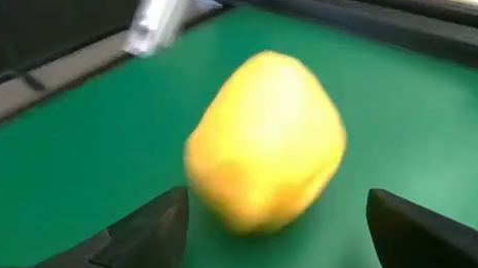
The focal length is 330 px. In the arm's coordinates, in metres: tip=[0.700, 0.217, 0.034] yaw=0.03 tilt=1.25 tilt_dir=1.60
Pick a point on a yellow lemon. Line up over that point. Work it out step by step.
Yellow lemon: pixel (264, 149)
Where the gripper would land: (281, 202)
Offset right in the image ~ -0.007 m
Offset up in the image ~ 0.002 m
Image right, in the arm's axes = (cos(yaw), sin(yaw)) = (cos(0.03), sin(0.03)) = (1.000, 0.030)
Image up, in the arm's axes = (-sin(yaw), cos(yaw)) = (-0.030, 1.000)
Move = offset right * image right + offset up * image up = -0.007 * (1.000, 0.030) + 0.002 * (-0.030, 1.000) = (-0.007, 0.002) m
Goal = tip + move = (0.700, 0.217) + (-0.007, 0.002) = (0.693, 0.219) m
Distance to move = sqrt((-0.007)**2 + 0.002**2) = 0.007 m
Lined up to begin with (within 0.02 m)? 0.007 < 0.02, so yes
